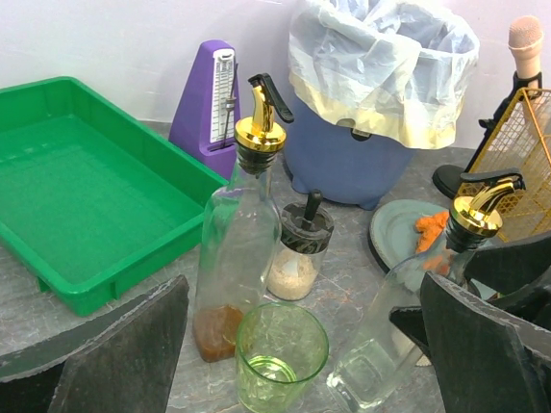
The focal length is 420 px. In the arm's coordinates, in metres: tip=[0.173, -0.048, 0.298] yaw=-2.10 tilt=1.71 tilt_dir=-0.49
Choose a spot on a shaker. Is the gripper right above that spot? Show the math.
Shaker: pixel (297, 256)
Where the gripper would land: below the image
Error right in the image ≈ 0.041 m
Error up in the image ≈ 0.228 m
Image right, in the arm's axes = (cos(yaw), sin(yaw)) = (cos(-2.10), sin(-2.10)) = (-0.505, -0.863)
Image up, in the arm's axes = (-sin(yaw), cos(yaw)) = (0.863, -0.505)
Move = error right · image right + error up · image up = 0.041 · (-0.505, -0.863) + 0.228 · (0.863, -0.505) = (0.176, -0.151) m
New position = tip + move = (0.173, -0.048) + (0.176, -0.151) = (0.349, -0.199) m
Distance to move = √(0.176² + (-0.151)²) = 0.232 m
Lined up (within 0.02 m)? 0.232 ≥ 0.02, so no
